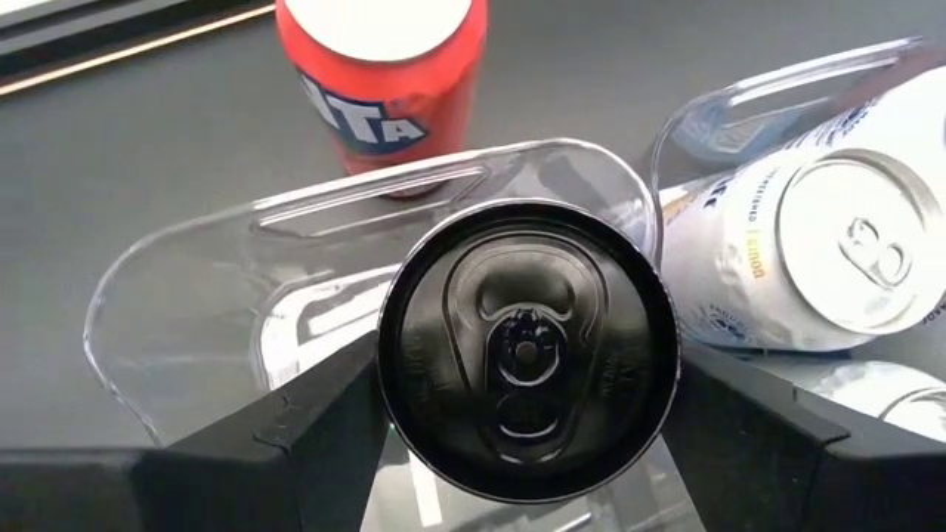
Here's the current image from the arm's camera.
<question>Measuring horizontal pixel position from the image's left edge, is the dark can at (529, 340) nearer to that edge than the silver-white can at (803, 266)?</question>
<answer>Yes</answer>
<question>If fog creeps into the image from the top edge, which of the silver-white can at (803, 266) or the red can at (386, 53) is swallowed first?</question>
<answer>The red can</answer>
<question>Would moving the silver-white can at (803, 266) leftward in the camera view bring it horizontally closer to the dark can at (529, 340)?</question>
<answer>Yes</answer>
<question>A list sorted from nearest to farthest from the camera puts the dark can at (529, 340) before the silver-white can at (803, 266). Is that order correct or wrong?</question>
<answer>Correct</answer>
